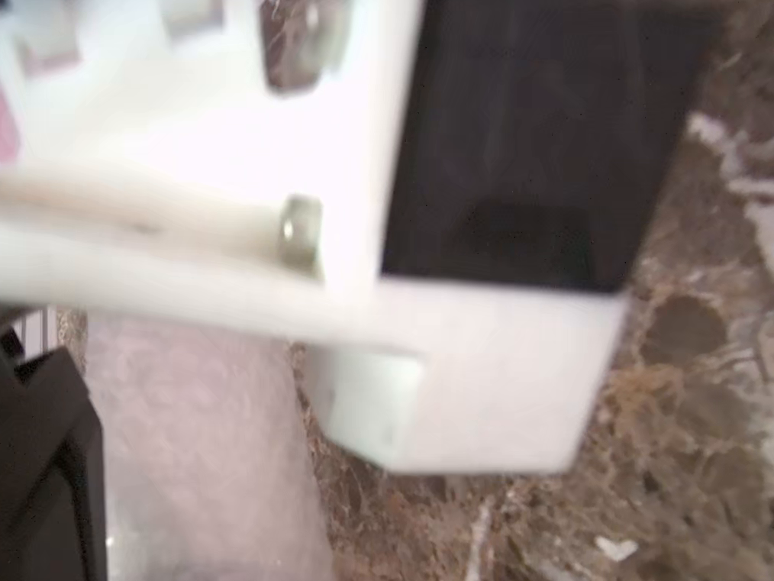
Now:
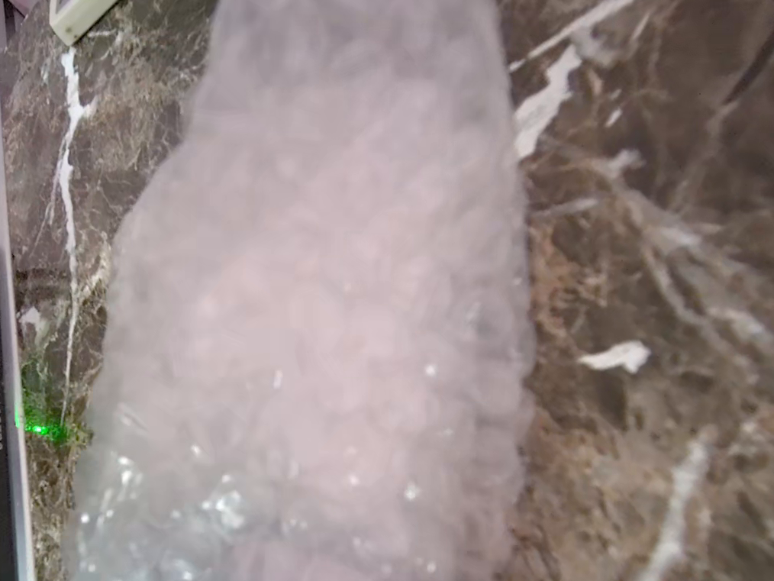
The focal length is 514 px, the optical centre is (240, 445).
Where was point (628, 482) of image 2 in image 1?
[449, 536]
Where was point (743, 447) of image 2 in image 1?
[507, 507]
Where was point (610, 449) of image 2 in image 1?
[438, 515]
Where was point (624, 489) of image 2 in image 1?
[446, 541]
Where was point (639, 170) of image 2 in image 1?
hidden
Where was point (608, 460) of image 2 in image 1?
[437, 523]
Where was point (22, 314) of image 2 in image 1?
hidden
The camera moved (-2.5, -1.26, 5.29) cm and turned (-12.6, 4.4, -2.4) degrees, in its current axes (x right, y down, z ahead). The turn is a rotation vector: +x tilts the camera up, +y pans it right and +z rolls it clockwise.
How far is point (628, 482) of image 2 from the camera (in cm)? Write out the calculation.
Same point in image 1: (449, 536)
Lens distortion: small
With the camera's turn undone = (449, 536) rotated by (12.6, -4.4, 2.4) degrees = (400, 429)
Parallax in x = 400 − 628 = -228 px
Pixels from centre = 400 − 240 = 160 px
Depth = (focal length × move right − pixels from centre × move ahead) ÷ parallax = (514 × (-2.5) − 160 × 5.29) ÷ (-228) = (-1285 − 846.4) ÷ (-228) = -2131.4 ÷ (-228) = 9.3 cm
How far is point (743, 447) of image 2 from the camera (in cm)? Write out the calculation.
Same point in image 1: (507, 507)
Lens distortion: small
With the camera's turn undone = (507, 507) rotated by (12.6, -4.4, 2.4) degrees = (457, 403)
Parallax in x = 457 − 743 = -286 px
Pixels from centre = 457 − 240 = 217 px
Depth = (focal length × move right − pixels from centre × move ahead) ÷ parallax = (514 × (-2.5) − 217 × 5.29) ÷ (-286) = (-1285 − 1147.93) ÷ (-286) = -2432.93 ÷ (-286) = 8.5 cm
